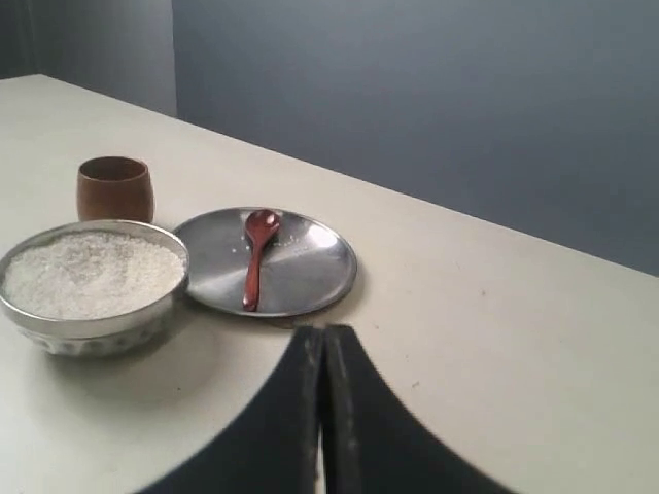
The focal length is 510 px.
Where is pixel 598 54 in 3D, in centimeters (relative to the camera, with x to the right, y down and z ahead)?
(39.0, -24.7, 73.8)

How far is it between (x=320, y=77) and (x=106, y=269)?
673 mm

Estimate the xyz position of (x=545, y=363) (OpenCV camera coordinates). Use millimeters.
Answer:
(194, 124, 458)

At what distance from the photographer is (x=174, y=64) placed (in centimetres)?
121.7

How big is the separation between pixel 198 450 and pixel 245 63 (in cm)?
89.6

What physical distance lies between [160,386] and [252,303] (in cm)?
10.9

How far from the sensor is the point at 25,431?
1.100ft

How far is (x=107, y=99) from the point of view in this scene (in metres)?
0.95

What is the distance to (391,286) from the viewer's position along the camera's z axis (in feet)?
1.75

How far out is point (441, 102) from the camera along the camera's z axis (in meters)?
0.88

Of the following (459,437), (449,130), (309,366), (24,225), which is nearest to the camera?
(309,366)

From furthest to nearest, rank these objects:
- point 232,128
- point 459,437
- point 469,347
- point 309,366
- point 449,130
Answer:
point 232,128 → point 449,130 → point 469,347 → point 459,437 → point 309,366

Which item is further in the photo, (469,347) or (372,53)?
(372,53)

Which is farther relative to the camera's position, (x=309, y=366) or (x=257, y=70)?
(x=257, y=70)

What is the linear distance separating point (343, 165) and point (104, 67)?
76.4 centimetres

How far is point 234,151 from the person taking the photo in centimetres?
80.3

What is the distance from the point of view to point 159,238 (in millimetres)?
451

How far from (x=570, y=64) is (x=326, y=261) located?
19.88 inches

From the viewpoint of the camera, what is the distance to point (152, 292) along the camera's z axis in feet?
1.28

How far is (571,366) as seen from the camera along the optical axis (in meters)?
0.46

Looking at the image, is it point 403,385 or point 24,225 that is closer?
point 403,385

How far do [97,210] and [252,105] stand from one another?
0.66 m

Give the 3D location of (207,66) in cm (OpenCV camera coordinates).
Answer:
(-27.0, -35.8, 114.5)
